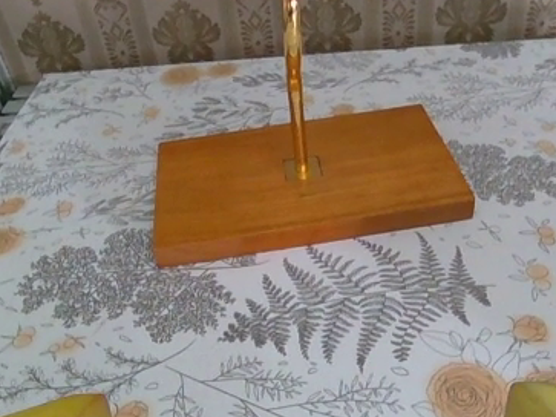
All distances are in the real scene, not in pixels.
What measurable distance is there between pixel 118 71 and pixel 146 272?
0.964 ft

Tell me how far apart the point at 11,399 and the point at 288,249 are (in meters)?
0.183

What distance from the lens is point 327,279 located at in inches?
14.56

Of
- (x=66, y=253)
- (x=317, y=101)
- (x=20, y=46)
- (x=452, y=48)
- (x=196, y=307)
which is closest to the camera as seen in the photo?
(x=196, y=307)

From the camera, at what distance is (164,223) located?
39.9 centimetres

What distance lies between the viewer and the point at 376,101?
51.7cm

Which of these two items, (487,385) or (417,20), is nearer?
(487,385)

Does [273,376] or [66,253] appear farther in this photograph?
[66,253]

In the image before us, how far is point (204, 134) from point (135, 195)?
88 mm

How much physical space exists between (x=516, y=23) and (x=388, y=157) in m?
0.263

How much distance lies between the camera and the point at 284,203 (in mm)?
402

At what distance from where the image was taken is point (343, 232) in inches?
15.40

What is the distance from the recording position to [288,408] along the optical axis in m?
0.308

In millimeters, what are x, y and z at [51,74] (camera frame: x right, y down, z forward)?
(-234, -139, 620)

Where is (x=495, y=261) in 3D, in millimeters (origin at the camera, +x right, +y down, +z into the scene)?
(135, 33, 366)

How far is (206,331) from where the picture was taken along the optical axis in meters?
0.351

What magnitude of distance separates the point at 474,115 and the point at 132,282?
300 millimetres

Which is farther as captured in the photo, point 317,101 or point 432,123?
point 317,101

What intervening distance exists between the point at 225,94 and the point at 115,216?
175mm

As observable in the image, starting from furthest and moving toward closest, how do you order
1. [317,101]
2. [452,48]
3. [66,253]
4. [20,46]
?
1. [20,46]
2. [452,48]
3. [317,101]
4. [66,253]

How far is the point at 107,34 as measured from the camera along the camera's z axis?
1.997ft

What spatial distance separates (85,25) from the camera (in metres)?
0.603

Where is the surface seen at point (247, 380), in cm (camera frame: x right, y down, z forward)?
(-1.6, 9.3, 32.3)
